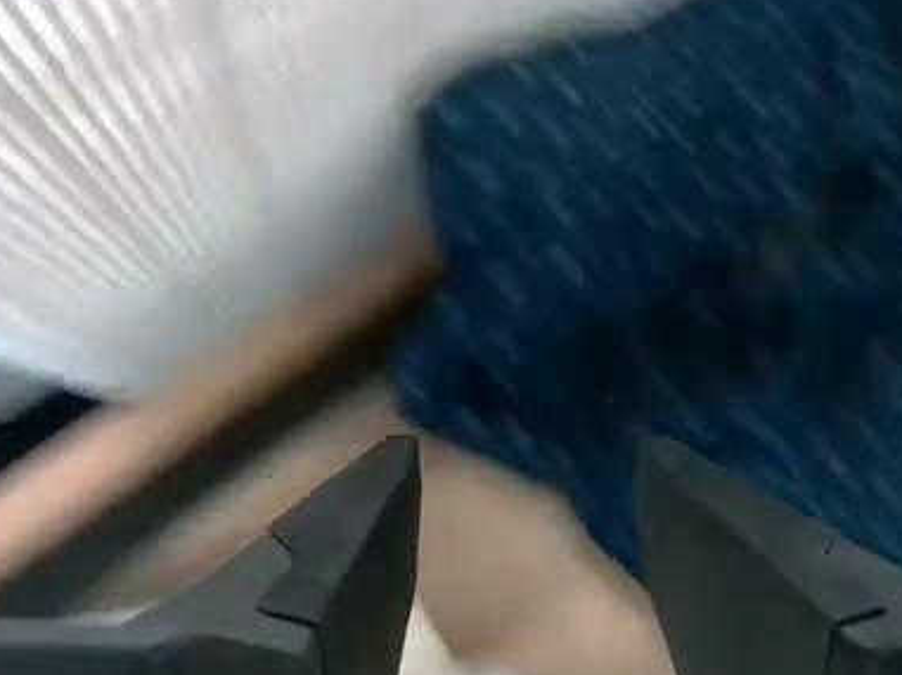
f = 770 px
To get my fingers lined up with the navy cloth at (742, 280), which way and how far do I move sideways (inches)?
That's 3.1 in to the right.
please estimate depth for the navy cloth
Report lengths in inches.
I'd say 9.8 in.
